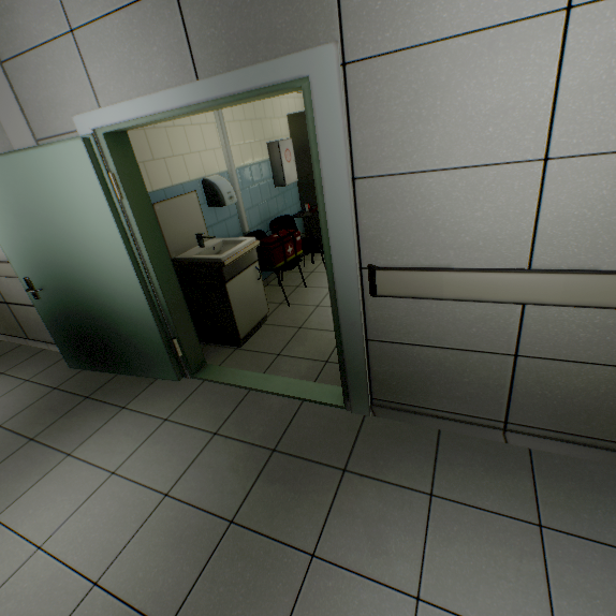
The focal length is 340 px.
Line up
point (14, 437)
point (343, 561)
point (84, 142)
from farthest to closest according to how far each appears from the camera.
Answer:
1. point (14, 437)
2. point (84, 142)
3. point (343, 561)

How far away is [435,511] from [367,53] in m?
2.24

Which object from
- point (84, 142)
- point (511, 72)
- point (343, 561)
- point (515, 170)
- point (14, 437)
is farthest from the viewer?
point (14, 437)

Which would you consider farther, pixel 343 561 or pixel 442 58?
pixel 343 561

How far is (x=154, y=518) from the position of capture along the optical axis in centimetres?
202

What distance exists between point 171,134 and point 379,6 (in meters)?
2.45

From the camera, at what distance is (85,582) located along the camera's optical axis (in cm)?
177

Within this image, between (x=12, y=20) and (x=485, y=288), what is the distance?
3243 mm

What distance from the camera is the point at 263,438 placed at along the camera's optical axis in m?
2.43

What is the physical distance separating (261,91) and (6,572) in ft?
9.49

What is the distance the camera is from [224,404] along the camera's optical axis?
2.81 meters

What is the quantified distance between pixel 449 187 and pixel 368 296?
2.39 ft

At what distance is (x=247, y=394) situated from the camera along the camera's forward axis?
2.87m

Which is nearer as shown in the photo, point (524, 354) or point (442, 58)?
point (442, 58)

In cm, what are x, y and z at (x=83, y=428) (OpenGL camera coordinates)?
(-184, -99, -280)

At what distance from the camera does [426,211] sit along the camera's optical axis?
5.52 ft

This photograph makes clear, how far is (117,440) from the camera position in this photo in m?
2.62

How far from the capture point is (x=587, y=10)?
1.17 meters

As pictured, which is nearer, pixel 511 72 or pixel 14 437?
pixel 511 72

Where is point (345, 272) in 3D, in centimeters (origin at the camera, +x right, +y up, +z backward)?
(21, 21, -199)

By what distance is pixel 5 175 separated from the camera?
8.43 ft

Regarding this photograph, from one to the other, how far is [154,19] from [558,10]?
183 cm

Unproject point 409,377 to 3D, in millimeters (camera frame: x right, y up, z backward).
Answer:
(645, -441, -2200)
